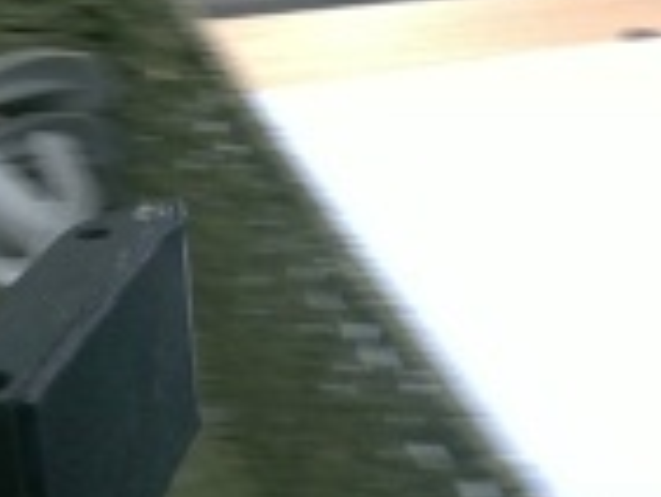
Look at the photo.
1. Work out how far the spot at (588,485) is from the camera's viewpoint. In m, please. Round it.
0.34 meters
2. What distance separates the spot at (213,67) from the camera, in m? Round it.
0.28 meters
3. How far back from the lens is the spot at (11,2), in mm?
342 millimeters
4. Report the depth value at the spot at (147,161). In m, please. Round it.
0.35 meters
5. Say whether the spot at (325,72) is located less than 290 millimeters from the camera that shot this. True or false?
false
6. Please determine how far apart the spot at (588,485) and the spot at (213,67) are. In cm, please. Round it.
19 centimeters
